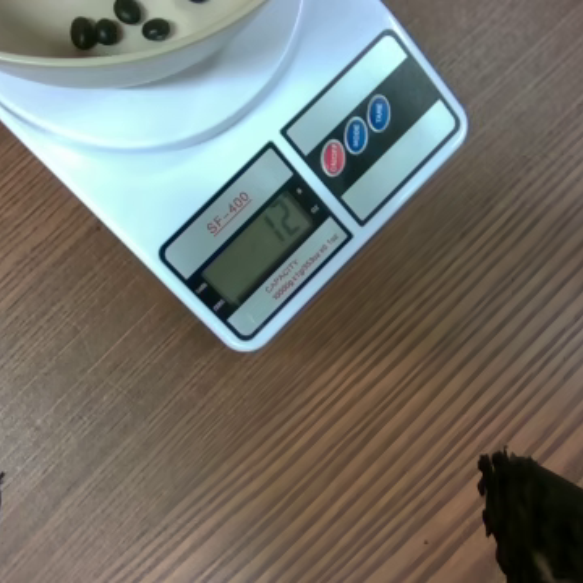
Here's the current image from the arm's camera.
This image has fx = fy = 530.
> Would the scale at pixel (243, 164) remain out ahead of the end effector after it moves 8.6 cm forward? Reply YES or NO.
YES
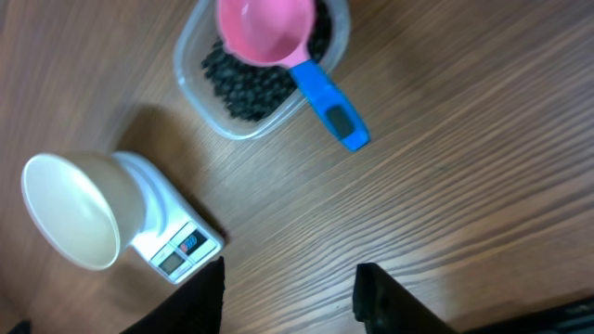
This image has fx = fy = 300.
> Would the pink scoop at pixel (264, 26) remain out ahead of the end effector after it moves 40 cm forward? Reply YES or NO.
NO
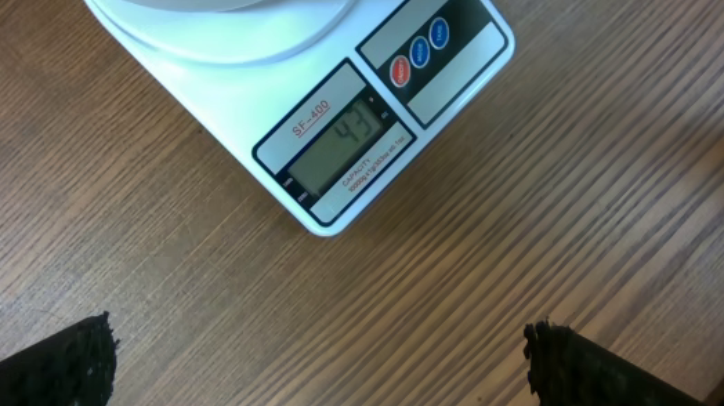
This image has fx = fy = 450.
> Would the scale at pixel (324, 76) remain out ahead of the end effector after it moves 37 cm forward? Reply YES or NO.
NO
